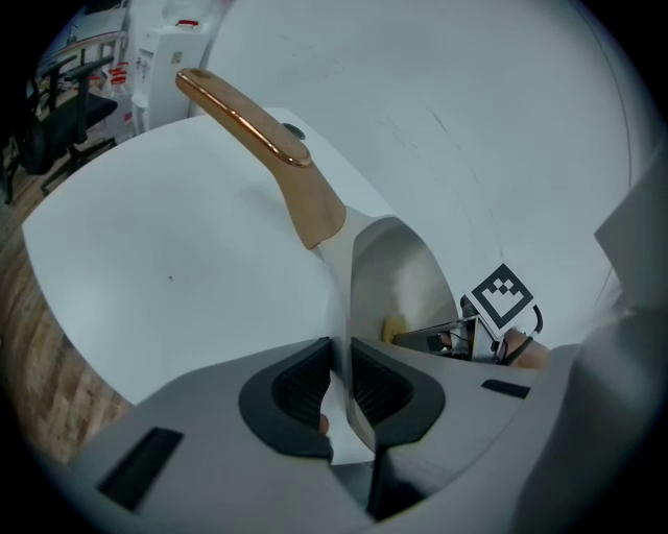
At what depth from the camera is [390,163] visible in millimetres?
553

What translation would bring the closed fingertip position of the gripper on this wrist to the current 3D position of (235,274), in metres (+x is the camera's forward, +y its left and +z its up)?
(0.032, 0.107, 0.043)

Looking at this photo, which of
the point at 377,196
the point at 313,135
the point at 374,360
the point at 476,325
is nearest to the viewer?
the point at 374,360

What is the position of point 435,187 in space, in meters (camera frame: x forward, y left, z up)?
(0.561, -0.424, 0.325)

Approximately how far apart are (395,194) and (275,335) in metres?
0.703

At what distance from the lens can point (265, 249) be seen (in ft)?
0.563

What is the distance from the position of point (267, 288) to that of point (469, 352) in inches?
9.05

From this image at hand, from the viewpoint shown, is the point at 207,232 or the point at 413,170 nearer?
the point at 207,232

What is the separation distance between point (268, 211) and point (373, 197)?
1.080ft

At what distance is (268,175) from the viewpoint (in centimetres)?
21.2

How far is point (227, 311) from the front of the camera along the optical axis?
0.412ft

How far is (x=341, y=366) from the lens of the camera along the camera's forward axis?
0.098 meters

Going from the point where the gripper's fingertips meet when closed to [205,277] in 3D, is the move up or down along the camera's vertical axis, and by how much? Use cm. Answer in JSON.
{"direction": "up", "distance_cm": 4.1}

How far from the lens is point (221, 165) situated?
0.545 ft

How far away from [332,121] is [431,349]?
757mm

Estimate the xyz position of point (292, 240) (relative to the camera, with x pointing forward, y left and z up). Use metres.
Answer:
(0.200, 0.055, 0.031)

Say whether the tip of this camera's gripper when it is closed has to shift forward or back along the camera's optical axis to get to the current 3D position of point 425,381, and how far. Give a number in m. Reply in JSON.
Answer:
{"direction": "back", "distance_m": 0.058}

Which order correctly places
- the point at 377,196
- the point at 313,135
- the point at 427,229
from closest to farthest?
1. the point at 313,135
2. the point at 377,196
3. the point at 427,229

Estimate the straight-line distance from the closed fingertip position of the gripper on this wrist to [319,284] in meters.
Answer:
0.099

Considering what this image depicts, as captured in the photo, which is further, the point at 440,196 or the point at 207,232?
the point at 440,196

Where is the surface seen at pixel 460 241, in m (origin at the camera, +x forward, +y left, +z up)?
(0.688, -0.651, 0.118)

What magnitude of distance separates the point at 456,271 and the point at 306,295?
1.005 metres

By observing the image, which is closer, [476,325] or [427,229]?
[476,325]

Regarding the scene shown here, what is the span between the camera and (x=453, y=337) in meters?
0.145

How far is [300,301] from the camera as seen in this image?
0.175 meters

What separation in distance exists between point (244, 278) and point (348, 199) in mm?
269

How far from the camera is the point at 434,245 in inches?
29.74
